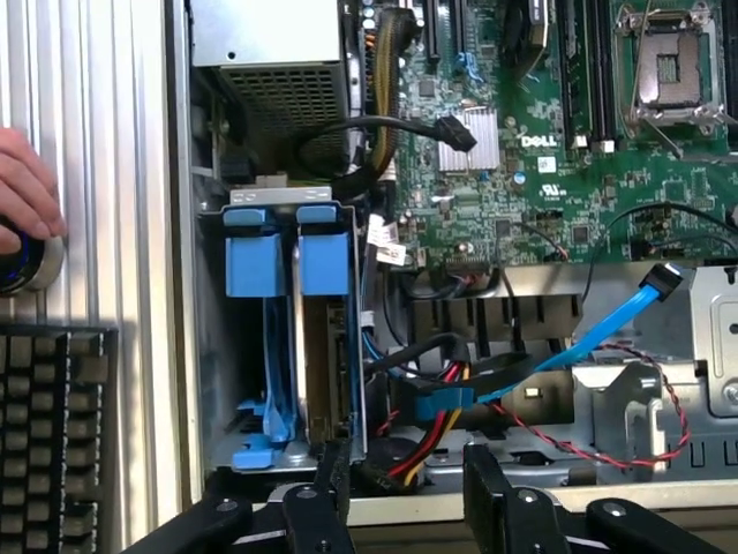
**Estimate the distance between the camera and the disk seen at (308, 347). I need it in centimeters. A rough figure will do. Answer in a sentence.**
Relative to the camera, the disk seen at (308, 347) sits at a depth of 20 cm.

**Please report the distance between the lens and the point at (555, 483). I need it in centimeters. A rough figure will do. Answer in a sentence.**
The point at (555, 483) has a depth from the camera of 20 cm.

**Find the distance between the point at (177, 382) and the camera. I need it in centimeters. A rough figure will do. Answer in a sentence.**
From the lens, the point at (177, 382) is about 18 cm away.

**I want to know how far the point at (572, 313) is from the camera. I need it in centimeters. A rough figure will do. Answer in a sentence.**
Along the camera's viewing axis, the point at (572, 313) is 26 cm out.

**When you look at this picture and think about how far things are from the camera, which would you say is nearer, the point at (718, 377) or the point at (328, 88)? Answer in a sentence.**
Comparing the point at (718, 377) and the point at (328, 88), the smaller distance from the camera belongs to the point at (328, 88).

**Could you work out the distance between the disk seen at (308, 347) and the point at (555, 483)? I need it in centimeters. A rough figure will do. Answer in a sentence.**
Measured in 3D, the distance from the disk seen at (308, 347) to the point at (555, 483) is 13 cm.

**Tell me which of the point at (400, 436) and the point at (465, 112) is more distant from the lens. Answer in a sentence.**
Looking at the point at (400, 436) and the point at (465, 112), the one further back is the point at (465, 112).

